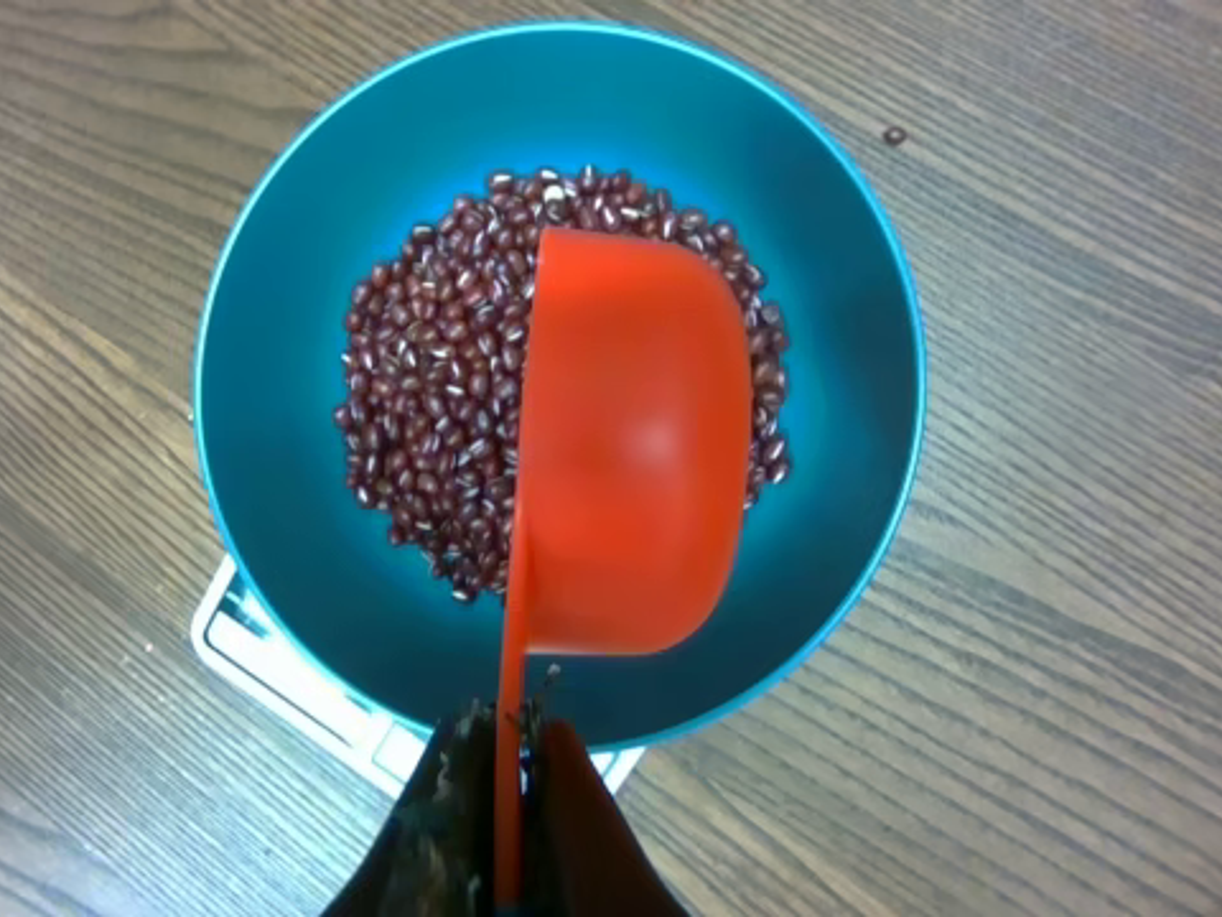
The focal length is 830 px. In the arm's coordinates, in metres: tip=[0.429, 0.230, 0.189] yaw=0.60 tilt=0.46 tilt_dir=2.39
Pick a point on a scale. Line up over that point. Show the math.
Scale: pixel (243, 648)
Spot straight below the gripper: (589, 567)
Gap right in the picture: about -0.118 m
Gap up in the picture: about -0.028 m
Picture right, in the arm's axes = (cos(yaw), sin(yaw)) = (cos(0.60), sin(0.60)) = (0.825, 0.565)
Picture up, in the arm's axes = (-sin(yaw), cos(yaw)) = (-0.565, 0.825)
Move = gap right * picture right + gap up * picture up = -0.118 * (0.825, 0.565) + (-0.028) * (-0.565, 0.825) = (-0.082, -0.090) m
New position = tip + move = (0.429, 0.230) + (-0.082, -0.090) = (0.347, 0.140) m
Length of the move = sqrt((-0.082)^2 + (-0.090)^2) = 0.122 m
Lined up already (within 0.02 m)? 0.122 >= 0.02, so no
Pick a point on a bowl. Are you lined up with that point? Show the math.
Bowl: pixel (553, 92)
Spot straight below the gripper: (589, 567)
Gap right in the picture: about -0.006 m
Gap up in the picture: about 0.129 m
Picture right, in the arm's axes = (cos(yaw), sin(yaw)) = (cos(0.60), sin(0.60)) = (0.825, 0.565)
Picture up, in the arm's axes = (-sin(yaw), cos(yaw)) = (-0.565, 0.825)
Move = gap right * picture right + gap up * picture up = -0.006 * (0.825, 0.565) + 0.129 * (-0.565, 0.825) = (-0.078, 0.103) m
New position = tip + move = (0.429, 0.230) + (-0.078, 0.103) = (0.351, 0.333) m
Length of the move = sqrt((-0.078)^2 + 0.103^2) = 0.129 m
Lined up (within 0.02 m)? 0.129 >= 0.02, so no
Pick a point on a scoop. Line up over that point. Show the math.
Scoop: pixel (632, 429)
Spot straight below the gripper: (589, 567)
Gap right in the picture: about 0.012 m
Gap up in the picture: about 0.039 m
Picture right, in the arm's axes = (cos(yaw), sin(yaw)) = (cos(0.60), sin(0.60)) = (0.825, 0.565)
Picture up, in the arm's axes = (-sin(yaw), cos(yaw)) = (-0.565, 0.825)
Move = gap right * picture right + gap up * picture up = 0.012 * (0.825, 0.565) + 0.039 * (-0.565, 0.825) = (-0.012, 0.039) m
New position = tip + move = (0.429, 0.230) + (-0.012, 0.039) = (0.417, 0.269) m
Length of the move = sqrt((-0.012)^2 + 0.039^2) = 0.041 m
Lined up already (within 0.02 m)? 0.041 >= 0.02, so no
